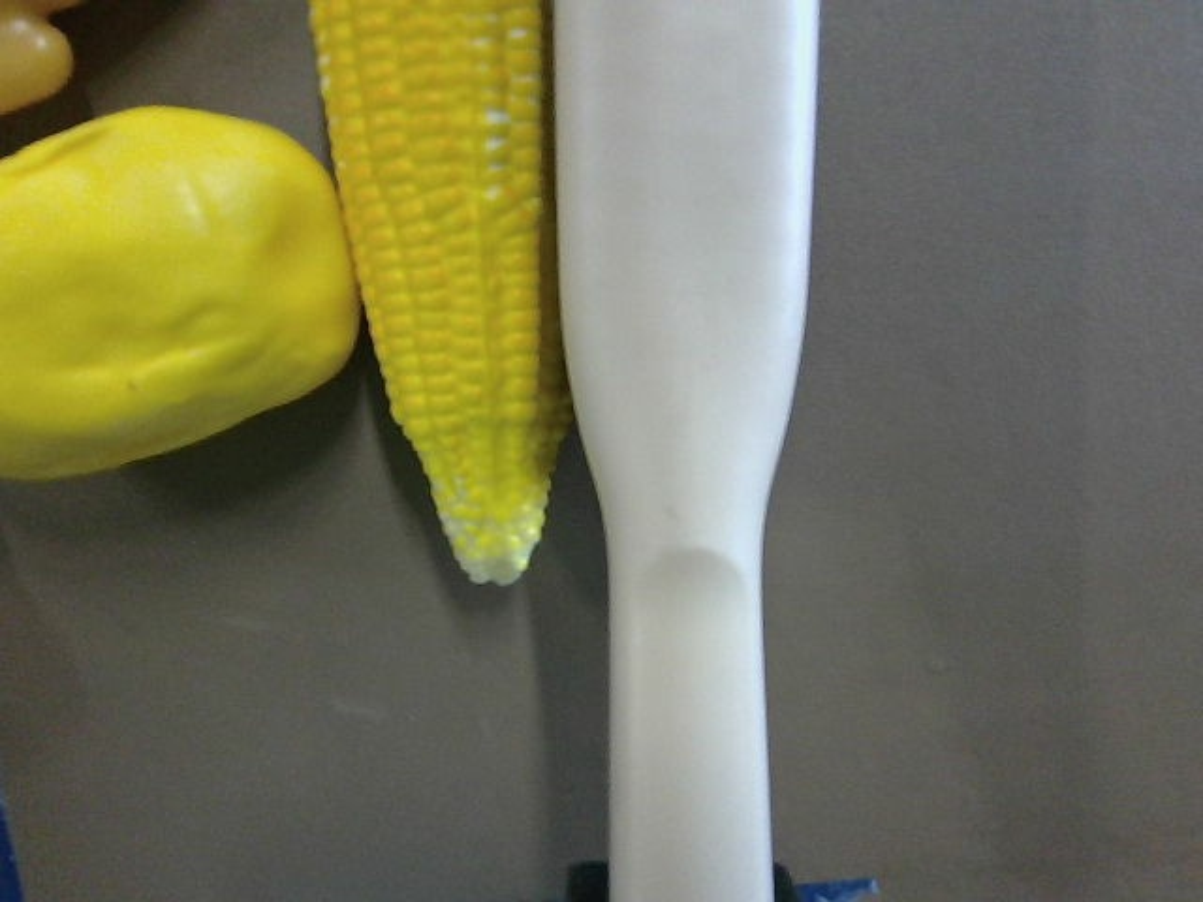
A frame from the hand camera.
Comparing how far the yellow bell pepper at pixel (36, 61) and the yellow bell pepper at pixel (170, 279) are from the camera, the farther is the yellow bell pepper at pixel (36, 61).
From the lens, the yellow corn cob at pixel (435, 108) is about 15 cm away.
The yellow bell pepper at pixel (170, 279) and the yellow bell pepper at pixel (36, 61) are 7 cm apart.
